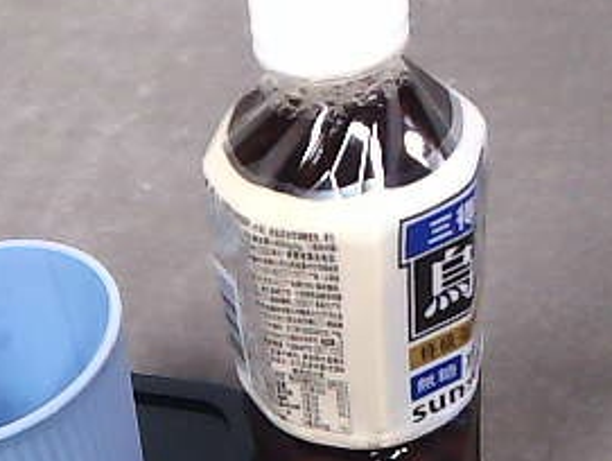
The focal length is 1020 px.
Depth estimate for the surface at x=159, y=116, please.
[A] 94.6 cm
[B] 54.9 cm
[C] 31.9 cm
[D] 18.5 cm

[B]

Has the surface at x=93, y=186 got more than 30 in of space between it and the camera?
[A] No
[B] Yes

[A]

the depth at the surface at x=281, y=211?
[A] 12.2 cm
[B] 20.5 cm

[B]

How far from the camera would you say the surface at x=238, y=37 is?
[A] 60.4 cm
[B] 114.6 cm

[A]

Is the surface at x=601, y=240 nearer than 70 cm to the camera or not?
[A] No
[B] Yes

[B]

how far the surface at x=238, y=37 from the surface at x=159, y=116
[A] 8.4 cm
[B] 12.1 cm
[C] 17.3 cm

[A]

